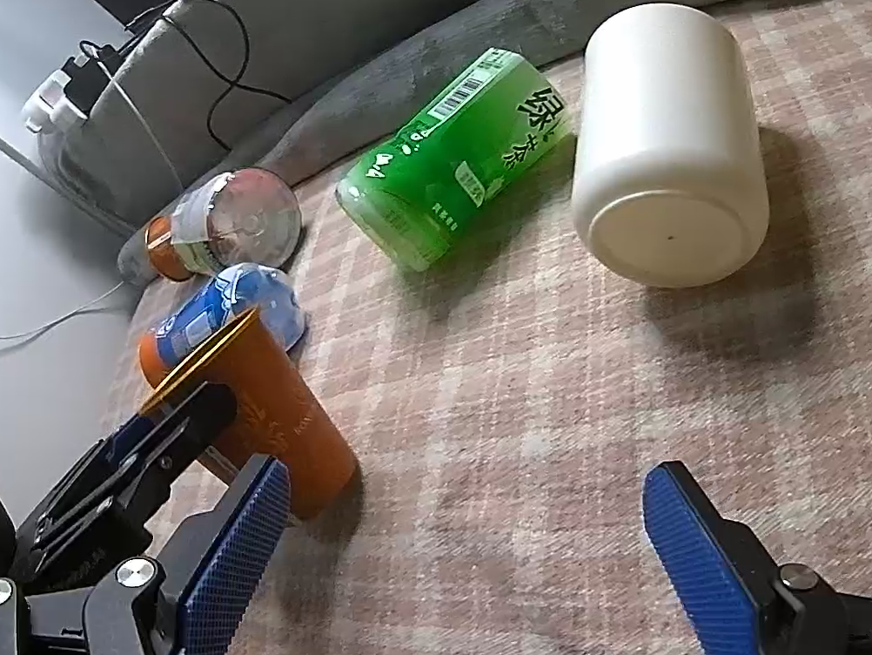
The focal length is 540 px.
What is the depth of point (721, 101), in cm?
15.4
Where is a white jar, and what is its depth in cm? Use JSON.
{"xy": [668, 203], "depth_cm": 15.2}
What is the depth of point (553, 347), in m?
0.221
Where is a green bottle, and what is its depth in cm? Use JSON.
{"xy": [417, 187], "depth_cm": 24.6}
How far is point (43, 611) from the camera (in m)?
0.060
